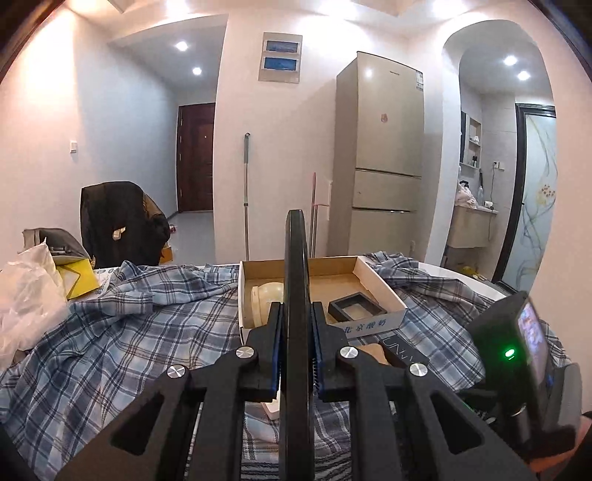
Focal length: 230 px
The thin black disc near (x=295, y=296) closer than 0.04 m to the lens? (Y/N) N
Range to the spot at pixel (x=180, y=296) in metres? 0.350 m
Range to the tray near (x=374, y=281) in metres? 0.399 m
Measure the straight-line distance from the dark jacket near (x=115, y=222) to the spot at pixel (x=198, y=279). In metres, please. 1.207 m
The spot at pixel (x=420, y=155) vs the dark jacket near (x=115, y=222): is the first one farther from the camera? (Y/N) Y
